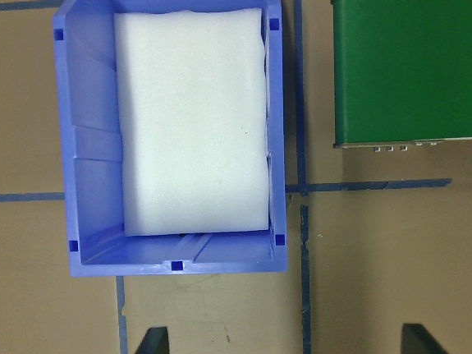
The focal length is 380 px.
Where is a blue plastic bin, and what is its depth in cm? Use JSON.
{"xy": [99, 248], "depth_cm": 38.7}
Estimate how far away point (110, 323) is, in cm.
50.0
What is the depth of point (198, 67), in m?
0.439
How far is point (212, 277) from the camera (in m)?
0.490
